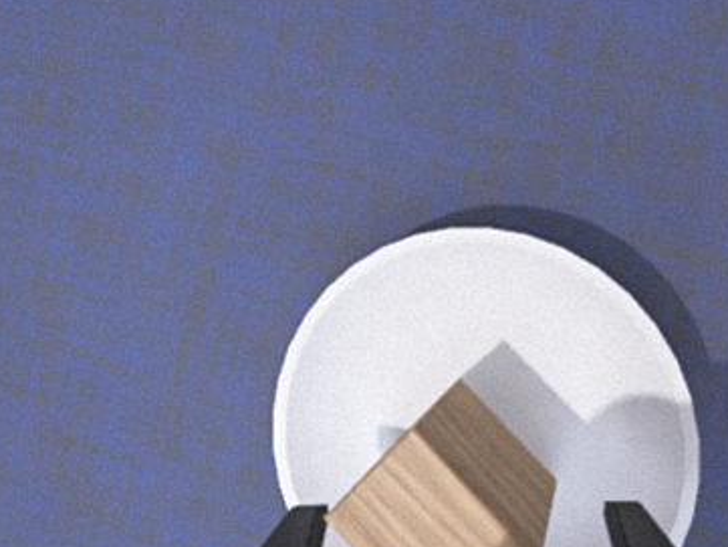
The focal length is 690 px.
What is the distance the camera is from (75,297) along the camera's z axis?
0.749 ft

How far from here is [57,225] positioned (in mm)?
228

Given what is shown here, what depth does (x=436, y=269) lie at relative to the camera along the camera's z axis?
0.570ft

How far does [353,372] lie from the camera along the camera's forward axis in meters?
0.19

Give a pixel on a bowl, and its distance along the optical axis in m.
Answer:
[531,376], 0.176 m

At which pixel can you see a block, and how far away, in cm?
[450,515], 14.0 cm

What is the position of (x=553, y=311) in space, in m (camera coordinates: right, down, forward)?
(0.048, 0.009, 0.169)

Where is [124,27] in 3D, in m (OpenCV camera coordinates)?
(-0.071, -0.075, 0.214)

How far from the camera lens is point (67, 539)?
0.777 ft

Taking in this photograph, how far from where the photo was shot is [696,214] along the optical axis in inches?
6.33

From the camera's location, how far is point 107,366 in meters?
0.23

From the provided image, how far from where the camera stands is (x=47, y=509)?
9.39 inches
